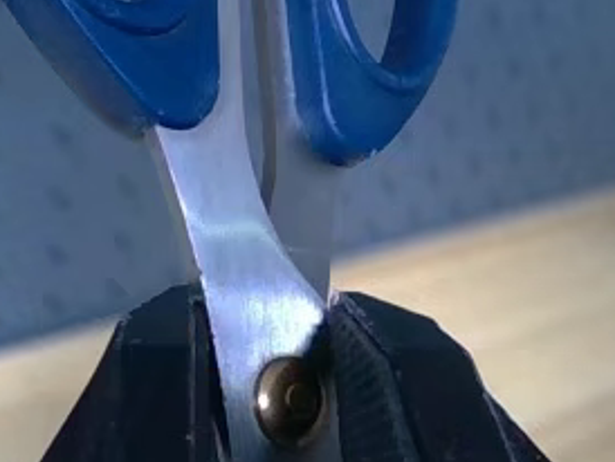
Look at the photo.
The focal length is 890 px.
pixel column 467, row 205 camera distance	43.1cm
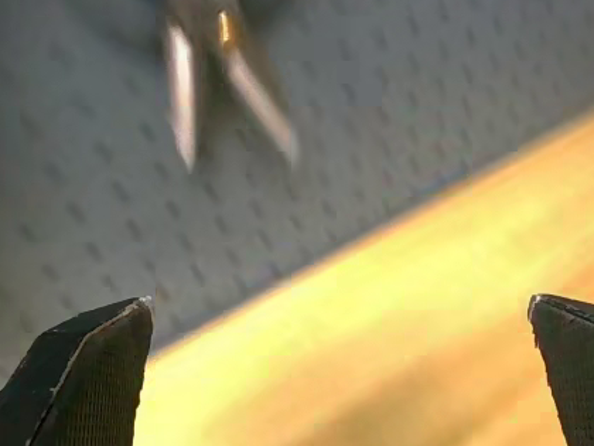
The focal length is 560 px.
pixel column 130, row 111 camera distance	27.9cm
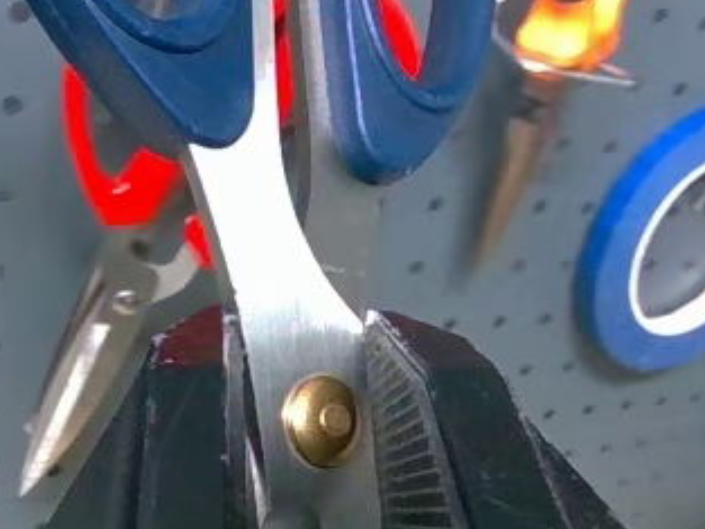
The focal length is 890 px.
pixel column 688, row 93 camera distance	35.0cm
